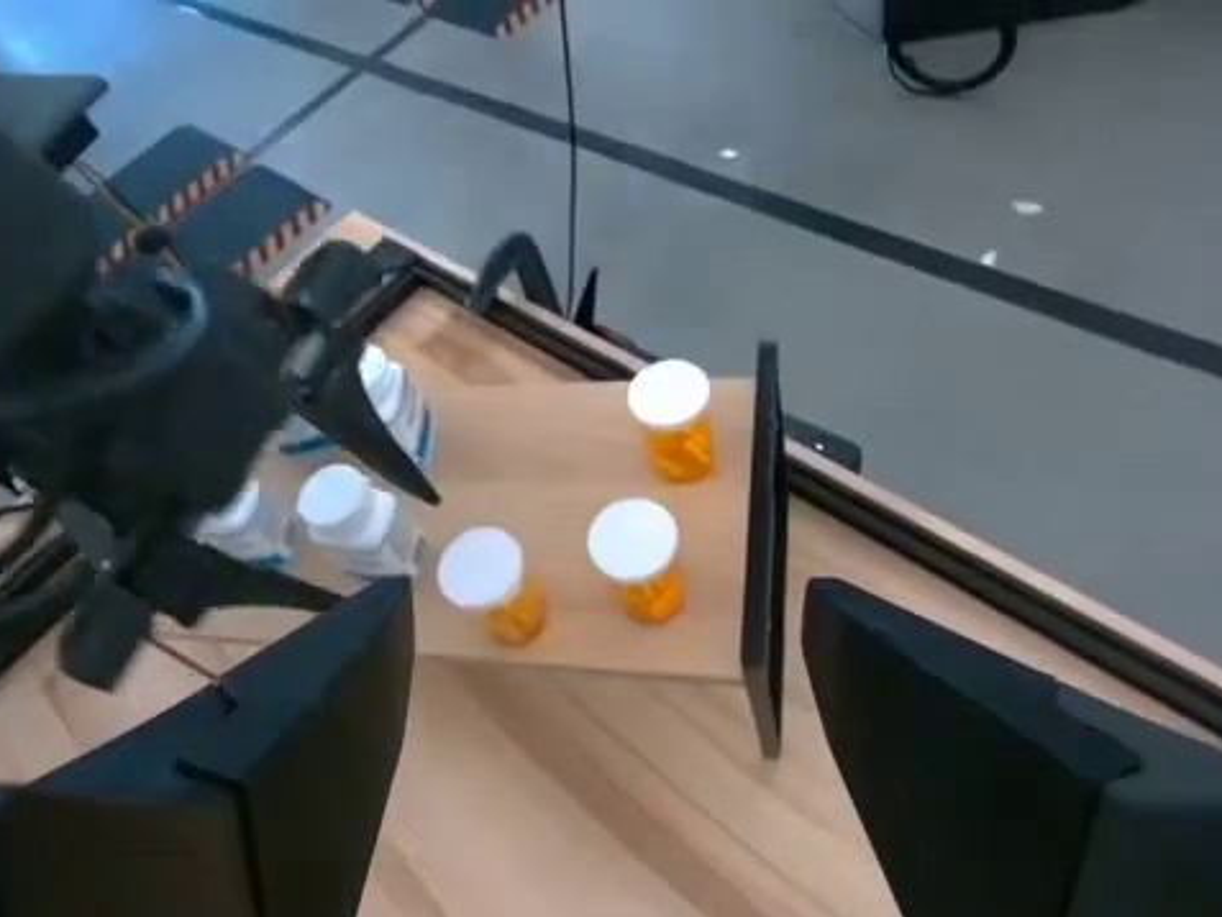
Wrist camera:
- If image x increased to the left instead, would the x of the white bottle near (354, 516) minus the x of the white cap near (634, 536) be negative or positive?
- positive
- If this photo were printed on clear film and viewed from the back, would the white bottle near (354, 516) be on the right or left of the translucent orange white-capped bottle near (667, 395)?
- right
